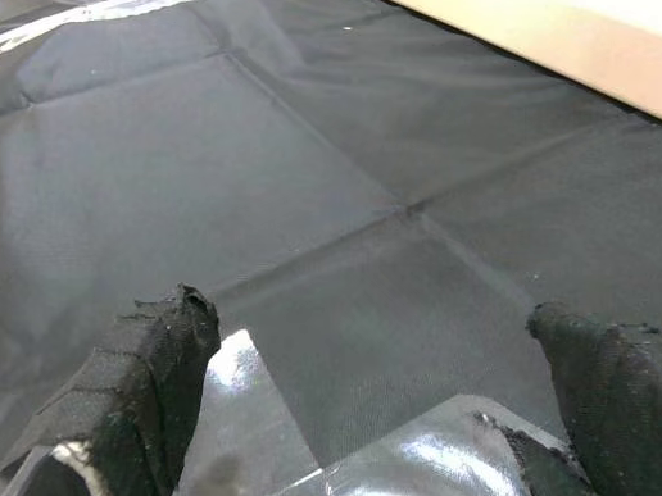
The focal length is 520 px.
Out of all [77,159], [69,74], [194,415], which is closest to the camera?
[194,415]

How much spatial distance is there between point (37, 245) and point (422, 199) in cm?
15.2

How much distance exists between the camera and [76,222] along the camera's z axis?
21.5 centimetres

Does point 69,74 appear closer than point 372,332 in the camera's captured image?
No

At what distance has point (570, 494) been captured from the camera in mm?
84

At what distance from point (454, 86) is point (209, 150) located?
0.128m

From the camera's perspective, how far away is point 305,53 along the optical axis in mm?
315

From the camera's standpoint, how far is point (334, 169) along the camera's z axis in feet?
0.745

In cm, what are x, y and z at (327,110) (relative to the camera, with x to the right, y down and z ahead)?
(-0.1, -6.9, 26.5)

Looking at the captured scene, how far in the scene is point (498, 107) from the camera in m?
0.249

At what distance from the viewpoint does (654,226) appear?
178 mm

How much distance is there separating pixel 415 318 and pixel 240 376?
2.19 inches

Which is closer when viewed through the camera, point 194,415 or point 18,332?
point 194,415

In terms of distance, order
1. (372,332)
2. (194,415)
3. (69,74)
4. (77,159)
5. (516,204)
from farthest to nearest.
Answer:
(69,74) > (77,159) > (516,204) > (372,332) > (194,415)

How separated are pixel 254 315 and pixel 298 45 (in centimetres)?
21.4

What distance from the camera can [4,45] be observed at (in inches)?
14.49

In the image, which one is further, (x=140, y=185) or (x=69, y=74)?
(x=69, y=74)

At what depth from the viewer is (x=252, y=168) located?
0.766 ft

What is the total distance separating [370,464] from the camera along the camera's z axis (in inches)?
5.00

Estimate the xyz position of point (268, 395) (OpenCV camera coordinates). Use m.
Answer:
(-0.017, 0.041, 0.146)

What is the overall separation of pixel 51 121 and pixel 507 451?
0.275m

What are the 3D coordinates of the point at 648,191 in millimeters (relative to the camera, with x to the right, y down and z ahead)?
(119, -21, 191)
